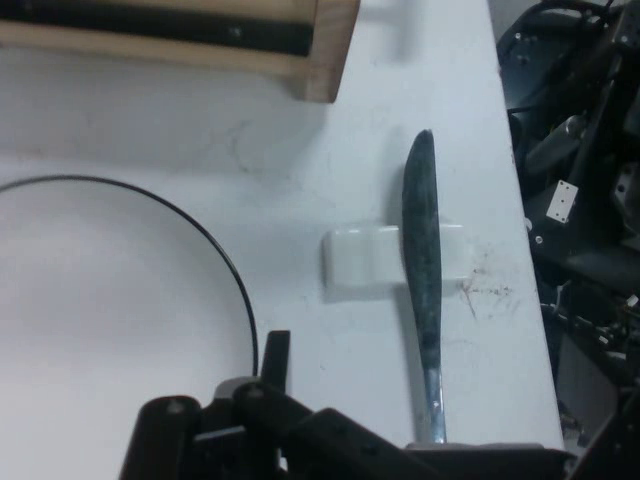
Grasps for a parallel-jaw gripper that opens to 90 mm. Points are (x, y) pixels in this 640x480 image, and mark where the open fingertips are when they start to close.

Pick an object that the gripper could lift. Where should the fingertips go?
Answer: [[305, 261], [479, 292]]

